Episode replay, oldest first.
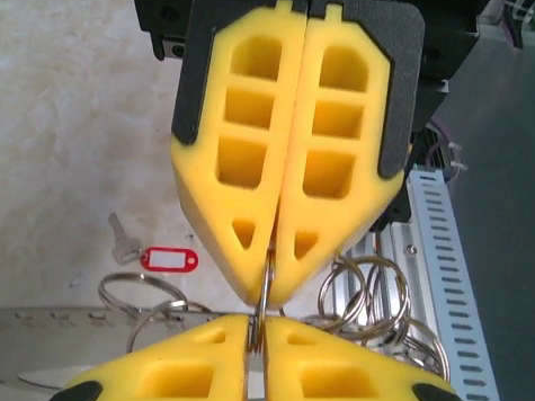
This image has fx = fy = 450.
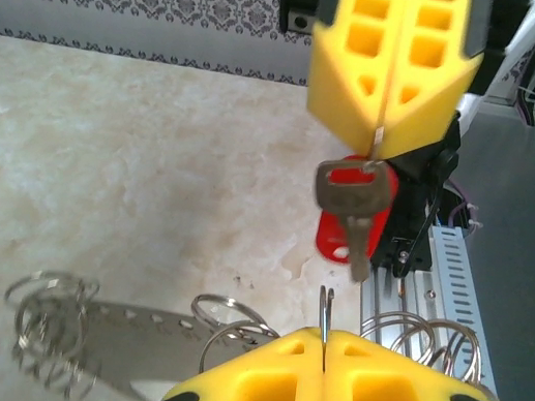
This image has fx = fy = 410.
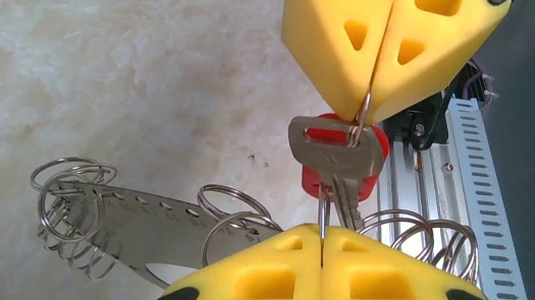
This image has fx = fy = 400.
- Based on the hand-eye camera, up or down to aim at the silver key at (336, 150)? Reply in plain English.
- Up.
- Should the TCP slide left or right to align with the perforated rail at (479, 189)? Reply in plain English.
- I'm going with right.
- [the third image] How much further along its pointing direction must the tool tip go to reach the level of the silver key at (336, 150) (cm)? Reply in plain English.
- It's 1.1 cm.
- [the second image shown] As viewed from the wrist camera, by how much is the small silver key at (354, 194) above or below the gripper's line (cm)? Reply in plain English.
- Should be 1.8 cm up.
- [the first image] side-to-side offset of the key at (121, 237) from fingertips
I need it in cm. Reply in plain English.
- Around 12.0 cm left.
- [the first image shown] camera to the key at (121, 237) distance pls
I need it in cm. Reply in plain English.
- 39.2 cm from the camera.
